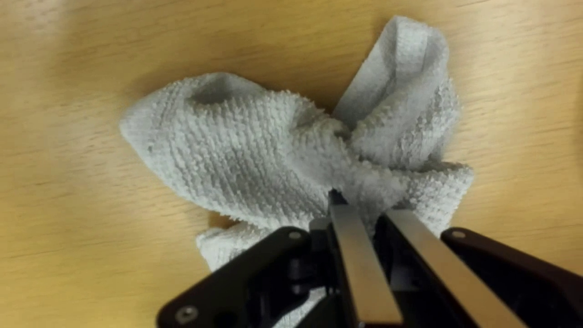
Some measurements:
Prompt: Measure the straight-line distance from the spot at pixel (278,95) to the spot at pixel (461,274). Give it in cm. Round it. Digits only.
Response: 12

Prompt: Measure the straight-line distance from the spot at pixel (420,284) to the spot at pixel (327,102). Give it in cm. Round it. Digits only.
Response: 12

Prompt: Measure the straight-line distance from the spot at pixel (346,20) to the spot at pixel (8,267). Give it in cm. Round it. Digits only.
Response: 32

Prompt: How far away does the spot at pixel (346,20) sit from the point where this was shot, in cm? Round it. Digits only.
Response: 17

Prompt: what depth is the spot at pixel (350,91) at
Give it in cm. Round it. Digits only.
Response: 19

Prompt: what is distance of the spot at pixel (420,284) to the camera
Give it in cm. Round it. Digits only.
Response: 10

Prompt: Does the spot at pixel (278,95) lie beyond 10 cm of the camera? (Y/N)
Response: Y

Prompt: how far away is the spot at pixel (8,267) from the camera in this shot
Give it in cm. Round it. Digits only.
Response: 27

